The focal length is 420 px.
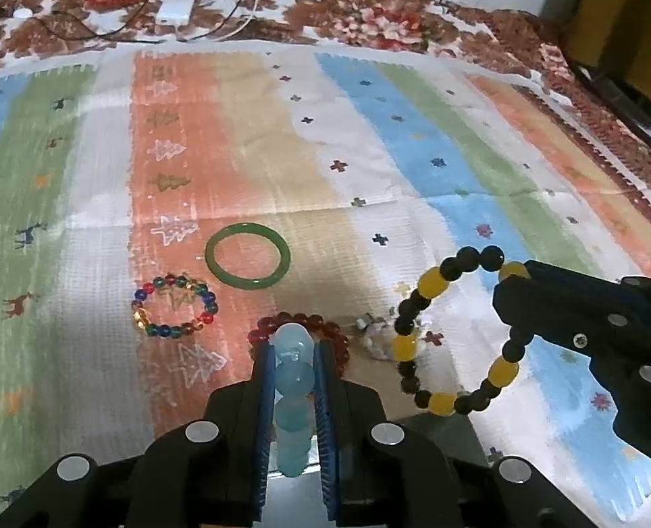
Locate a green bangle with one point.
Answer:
(247, 256)

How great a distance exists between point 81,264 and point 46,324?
0.065m

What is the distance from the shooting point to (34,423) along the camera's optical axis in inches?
8.51

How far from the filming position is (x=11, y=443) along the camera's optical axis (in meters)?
0.201

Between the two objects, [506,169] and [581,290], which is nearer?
[581,290]

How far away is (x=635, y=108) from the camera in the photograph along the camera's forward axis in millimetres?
941

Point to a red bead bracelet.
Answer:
[335,334]

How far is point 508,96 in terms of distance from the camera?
81.5cm

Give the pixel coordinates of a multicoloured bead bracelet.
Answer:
(175, 305)

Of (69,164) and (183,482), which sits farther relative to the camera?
(69,164)

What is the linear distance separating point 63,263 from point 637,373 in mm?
381

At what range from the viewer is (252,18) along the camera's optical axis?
738 millimetres

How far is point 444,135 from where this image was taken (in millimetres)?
589

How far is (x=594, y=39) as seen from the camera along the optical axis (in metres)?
0.936

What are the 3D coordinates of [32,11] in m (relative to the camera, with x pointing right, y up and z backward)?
(-0.626, 0.553, -0.609)

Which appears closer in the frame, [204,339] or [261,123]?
[204,339]

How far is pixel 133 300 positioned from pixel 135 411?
9.3 centimetres

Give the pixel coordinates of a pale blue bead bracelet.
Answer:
[293, 403]

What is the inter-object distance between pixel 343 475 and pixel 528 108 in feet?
3.095

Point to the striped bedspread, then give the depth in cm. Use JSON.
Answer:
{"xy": [16, 187], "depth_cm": 34.8}

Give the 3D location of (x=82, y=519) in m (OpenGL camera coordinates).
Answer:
(-0.039, -0.043, -0.050)

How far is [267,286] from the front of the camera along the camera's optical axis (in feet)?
1.133
